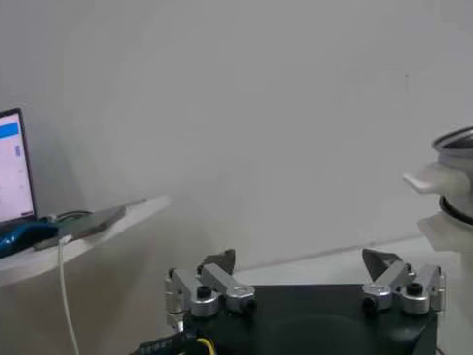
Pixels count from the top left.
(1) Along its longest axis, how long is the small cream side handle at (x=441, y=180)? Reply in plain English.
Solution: Maybe 7.1 cm.
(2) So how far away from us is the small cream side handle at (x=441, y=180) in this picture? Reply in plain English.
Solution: About 30.6 cm from the camera.
